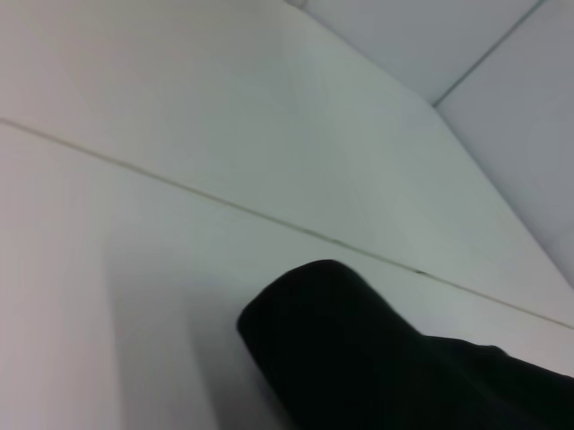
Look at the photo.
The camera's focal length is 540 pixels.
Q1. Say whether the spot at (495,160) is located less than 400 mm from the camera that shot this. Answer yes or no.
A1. No.

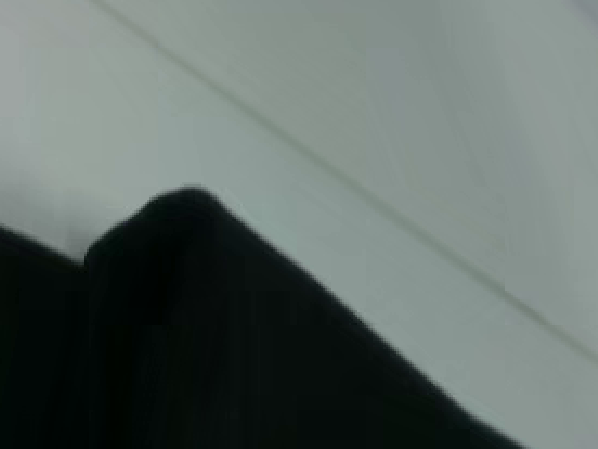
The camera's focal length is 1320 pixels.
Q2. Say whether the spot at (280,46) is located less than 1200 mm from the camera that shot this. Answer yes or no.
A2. Yes.

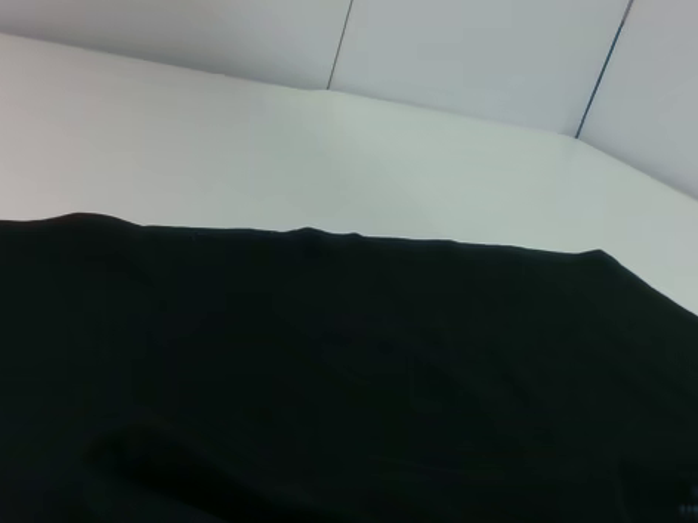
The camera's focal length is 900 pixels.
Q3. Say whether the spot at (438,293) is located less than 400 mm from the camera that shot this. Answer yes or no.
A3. No.

